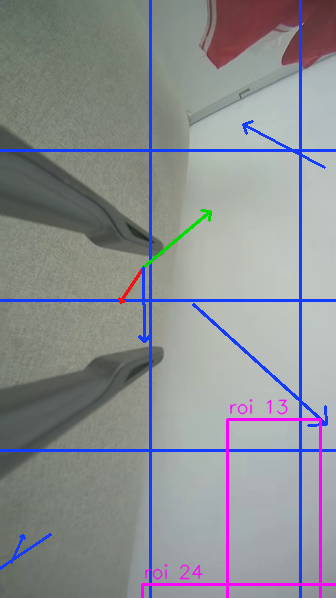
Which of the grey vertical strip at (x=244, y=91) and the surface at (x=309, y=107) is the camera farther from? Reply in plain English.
The grey vertical strip at (x=244, y=91) is the more distant one.
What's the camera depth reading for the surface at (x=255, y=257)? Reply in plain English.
Its depth is about 55.4cm.
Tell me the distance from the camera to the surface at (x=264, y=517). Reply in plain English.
I'd estimate 37.3cm.
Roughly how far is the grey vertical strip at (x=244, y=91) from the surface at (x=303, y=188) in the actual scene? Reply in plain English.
Roughly 52.1cm in a straight line.
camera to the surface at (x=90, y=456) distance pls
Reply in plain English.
Estimated at 25.2cm.
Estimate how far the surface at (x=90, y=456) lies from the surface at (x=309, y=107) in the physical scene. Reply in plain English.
Around 97.1cm.
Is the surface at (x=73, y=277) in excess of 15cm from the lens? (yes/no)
Yes
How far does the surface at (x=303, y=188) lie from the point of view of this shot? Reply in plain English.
Somewhere near 55.9cm.
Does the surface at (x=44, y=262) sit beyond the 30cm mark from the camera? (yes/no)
No
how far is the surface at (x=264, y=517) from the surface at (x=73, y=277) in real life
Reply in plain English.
That's roughly 49.7cm.
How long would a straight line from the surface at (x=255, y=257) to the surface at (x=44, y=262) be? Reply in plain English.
47.4cm
